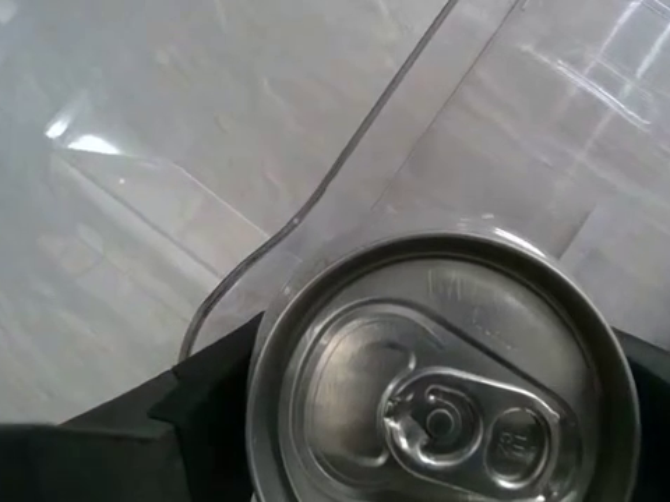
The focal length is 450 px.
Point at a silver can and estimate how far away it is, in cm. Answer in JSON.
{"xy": [443, 391], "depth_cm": 7.5}
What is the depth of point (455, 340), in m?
0.078
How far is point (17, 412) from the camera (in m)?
0.203
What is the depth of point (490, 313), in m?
0.079
